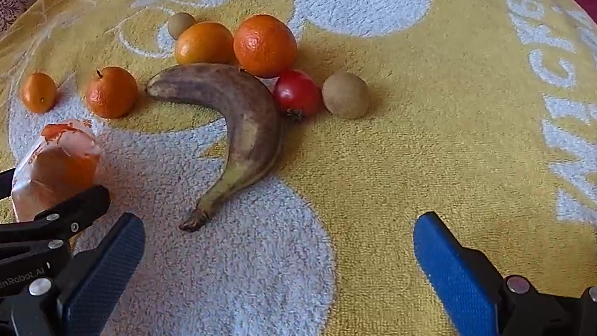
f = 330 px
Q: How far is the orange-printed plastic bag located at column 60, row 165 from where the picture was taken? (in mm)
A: roughly 163 mm
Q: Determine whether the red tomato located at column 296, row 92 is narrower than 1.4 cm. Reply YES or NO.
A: NO
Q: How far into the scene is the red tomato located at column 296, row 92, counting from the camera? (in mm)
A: roughly 191 mm
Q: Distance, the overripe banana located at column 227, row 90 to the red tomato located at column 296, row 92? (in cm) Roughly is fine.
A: roughly 4 cm
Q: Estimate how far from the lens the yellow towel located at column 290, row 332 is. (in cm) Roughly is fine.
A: roughly 13 cm
